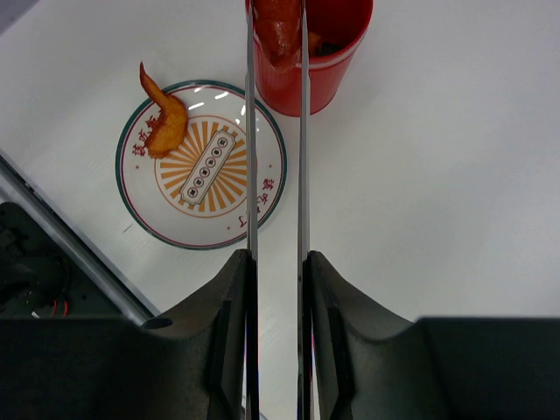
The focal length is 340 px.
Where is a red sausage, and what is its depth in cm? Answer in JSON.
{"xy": [276, 17], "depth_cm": 18.7}
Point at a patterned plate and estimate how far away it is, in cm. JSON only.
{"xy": [185, 196], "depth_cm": 41.4}
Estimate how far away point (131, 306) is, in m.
0.413
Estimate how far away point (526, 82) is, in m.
0.433
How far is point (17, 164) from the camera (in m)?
0.415
